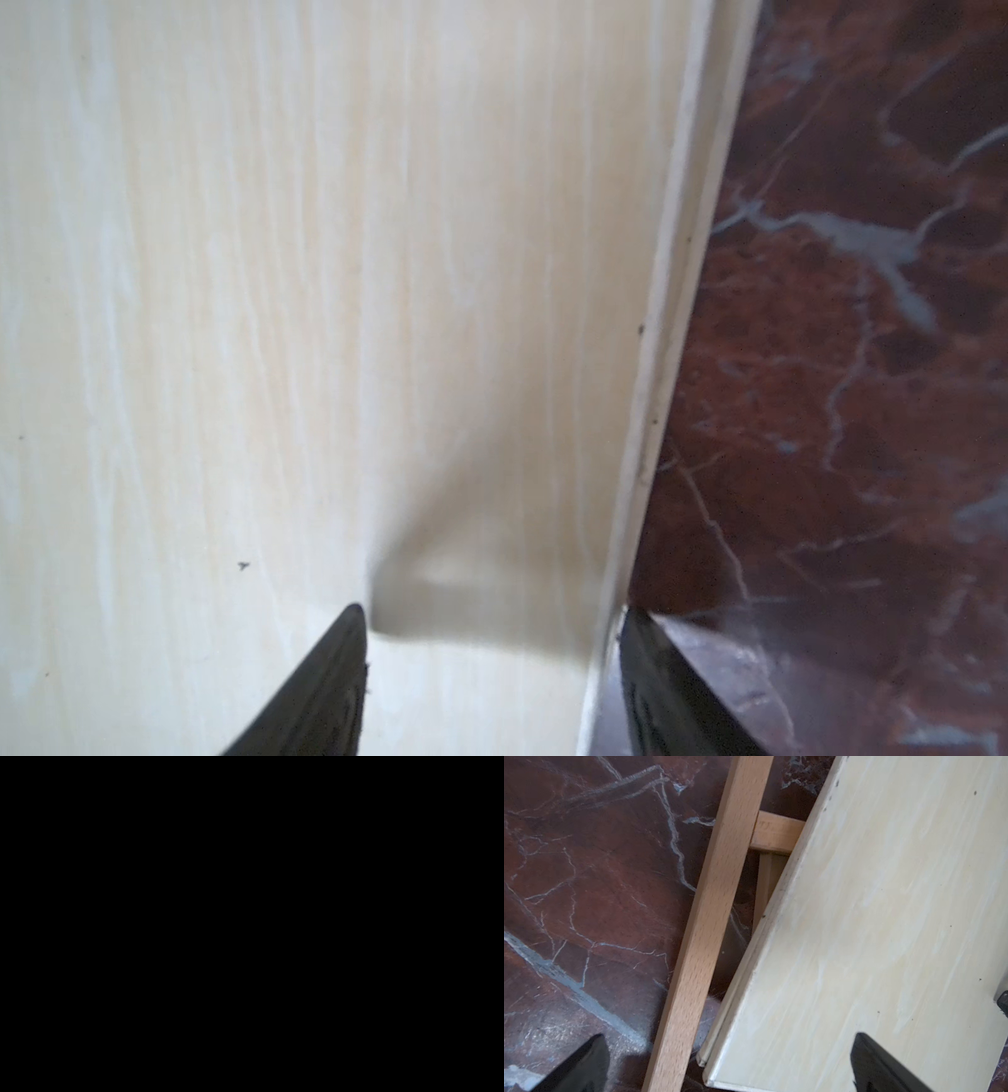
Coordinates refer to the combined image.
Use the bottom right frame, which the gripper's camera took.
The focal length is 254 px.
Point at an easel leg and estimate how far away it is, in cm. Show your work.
Position in the image: (714, 920)
Edge pixels: (686, 929), (722, 939)
Size in the image = √((722 - 686)² + (939 - 929)²) = 37 px
True size ≈ 2.0 cm
Depth = focal length · true size / size in the image = 254 · 2.0 / 37 = 13.7 cm
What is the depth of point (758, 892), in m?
0.170
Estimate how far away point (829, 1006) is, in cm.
15.3
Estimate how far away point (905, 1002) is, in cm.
17.9
